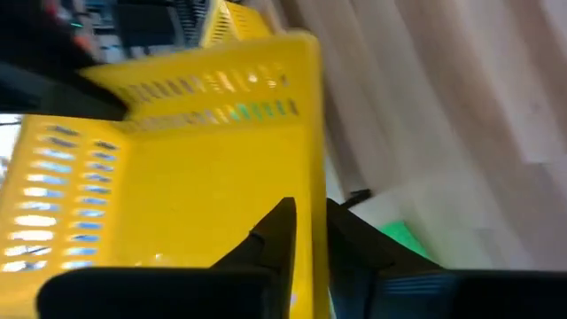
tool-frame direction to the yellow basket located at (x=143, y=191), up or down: down
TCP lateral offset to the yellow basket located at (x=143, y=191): left by 9.8 cm
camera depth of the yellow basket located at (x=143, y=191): 17.5 cm
